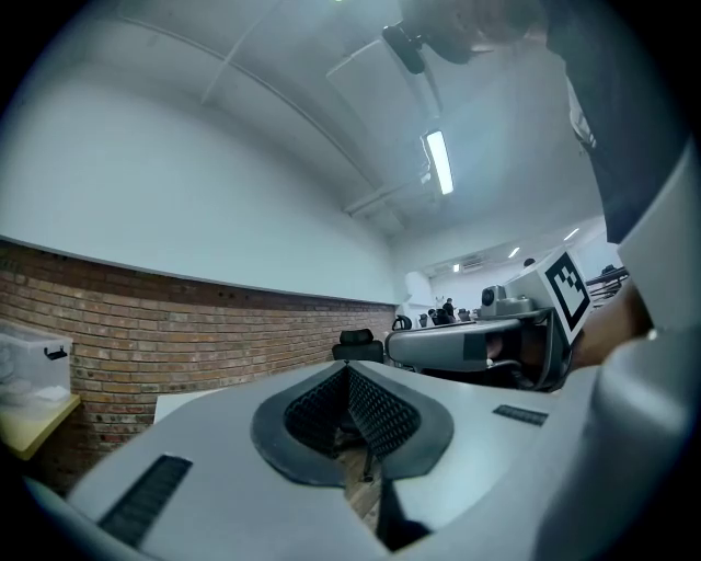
distance from camera to the spot at 275,328: 1.24 meters
point-to-point distance the spot at 463,244–the spot at 275,328: 3.47 meters
closer to camera (the spot at 246,165 vs the spot at 308,399): the spot at 308,399
distance from the spot at 450,212 to the spot at 432,392: 3.96 meters
